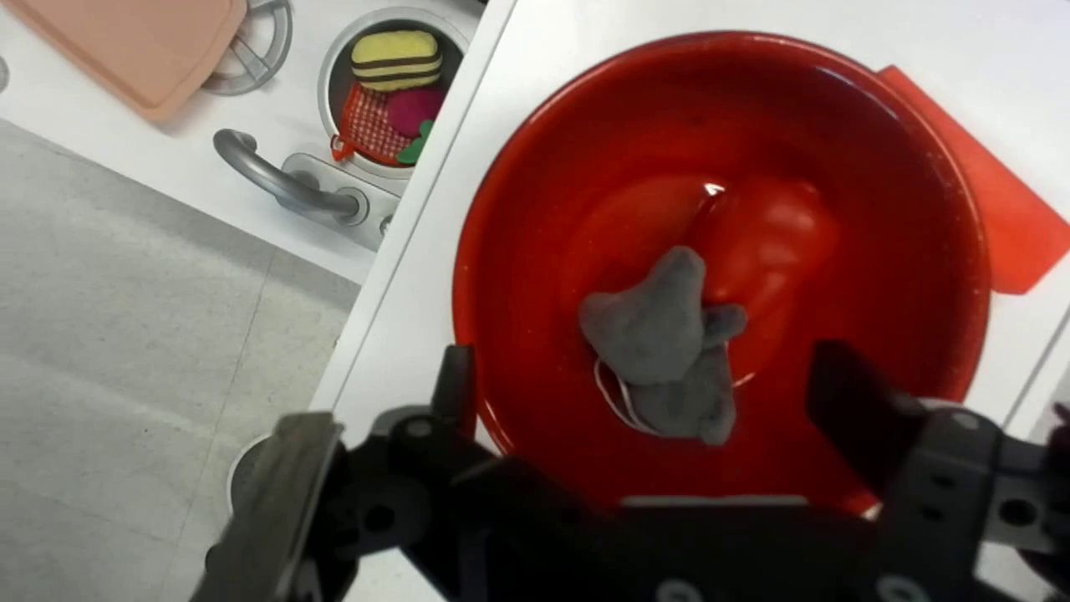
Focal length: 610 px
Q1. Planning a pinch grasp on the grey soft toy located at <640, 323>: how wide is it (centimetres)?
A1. 4.1 cm, roughly.

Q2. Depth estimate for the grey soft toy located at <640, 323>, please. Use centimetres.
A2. It's about 21.0 cm away.

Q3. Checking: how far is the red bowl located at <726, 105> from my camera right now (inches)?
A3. It's roughly 8.0 in from the lens.

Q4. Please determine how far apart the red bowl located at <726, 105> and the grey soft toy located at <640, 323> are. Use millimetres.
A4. Roughly 78 mm in a straight line.

